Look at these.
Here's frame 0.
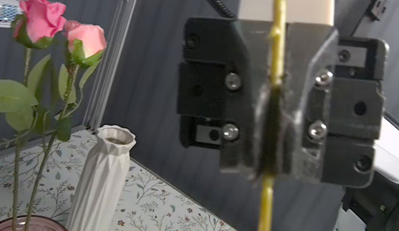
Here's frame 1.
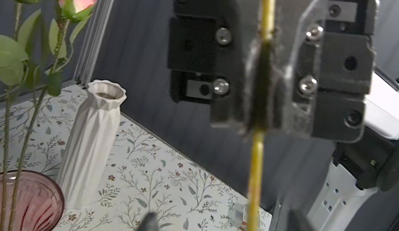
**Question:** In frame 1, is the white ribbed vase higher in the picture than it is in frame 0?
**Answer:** yes

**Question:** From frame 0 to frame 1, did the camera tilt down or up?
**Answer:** down

